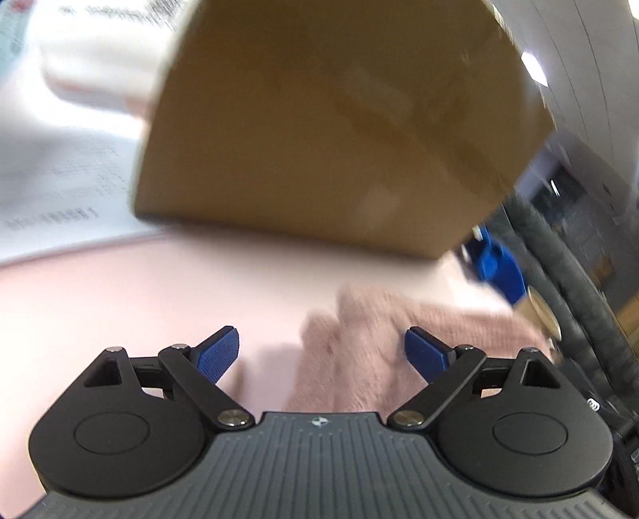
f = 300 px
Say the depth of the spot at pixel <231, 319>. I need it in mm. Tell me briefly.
Along the camera's viewing axis, the spot at pixel <231, 319> is 205 mm out.

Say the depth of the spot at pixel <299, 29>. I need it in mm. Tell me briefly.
Along the camera's viewing axis, the spot at pixel <299, 29> is 145 mm out.

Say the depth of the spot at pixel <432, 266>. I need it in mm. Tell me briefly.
Along the camera's viewing axis, the spot at pixel <432, 266> is 459 mm out.

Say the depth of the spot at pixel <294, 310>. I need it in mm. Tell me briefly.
Along the camera's viewing axis, the spot at pixel <294, 310> is 244 mm out.

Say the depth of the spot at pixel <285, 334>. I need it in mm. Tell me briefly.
Along the camera's viewing axis, the spot at pixel <285, 334> is 222 mm out.

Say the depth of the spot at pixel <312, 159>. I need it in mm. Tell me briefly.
Along the camera's viewing axis, the spot at pixel <312, 159> is 230 mm out.

